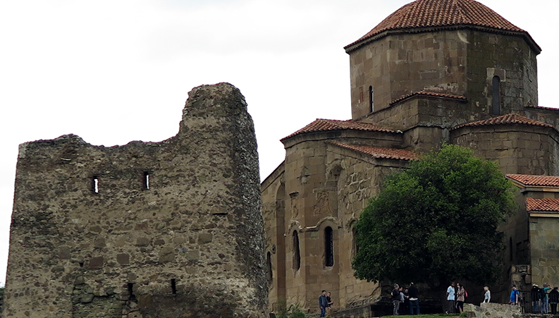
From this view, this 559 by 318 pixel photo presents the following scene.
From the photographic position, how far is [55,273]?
26.7 m

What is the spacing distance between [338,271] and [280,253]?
130 inches

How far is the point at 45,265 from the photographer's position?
26.8m

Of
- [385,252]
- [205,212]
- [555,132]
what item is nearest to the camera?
[205,212]

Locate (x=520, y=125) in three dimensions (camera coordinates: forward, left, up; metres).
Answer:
(42.91, -7.92, 1.11)

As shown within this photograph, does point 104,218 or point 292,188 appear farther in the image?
point 292,188

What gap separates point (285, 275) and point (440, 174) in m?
8.61

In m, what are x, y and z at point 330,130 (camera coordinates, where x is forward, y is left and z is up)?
(43.87, -1.69, 0.96)

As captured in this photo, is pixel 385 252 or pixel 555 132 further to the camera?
pixel 555 132

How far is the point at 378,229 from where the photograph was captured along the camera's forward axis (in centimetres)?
3763

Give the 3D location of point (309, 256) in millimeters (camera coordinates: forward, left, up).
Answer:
(43144, -972, -3180)

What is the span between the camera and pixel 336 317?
37866mm

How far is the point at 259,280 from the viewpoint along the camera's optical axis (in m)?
27.0

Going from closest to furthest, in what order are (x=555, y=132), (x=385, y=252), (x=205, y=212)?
(x=205, y=212) → (x=385, y=252) → (x=555, y=132)

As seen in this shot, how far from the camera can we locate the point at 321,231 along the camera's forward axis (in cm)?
4311

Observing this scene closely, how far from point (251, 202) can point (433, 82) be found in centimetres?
1943

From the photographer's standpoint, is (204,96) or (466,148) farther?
(466,148)

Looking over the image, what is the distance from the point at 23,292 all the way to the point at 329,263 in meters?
17.5

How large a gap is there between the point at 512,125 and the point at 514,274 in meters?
6.79

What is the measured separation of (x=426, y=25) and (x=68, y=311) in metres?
22.8

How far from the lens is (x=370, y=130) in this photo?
145 ft

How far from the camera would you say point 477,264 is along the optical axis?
3670cm

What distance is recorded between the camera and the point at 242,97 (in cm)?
2759
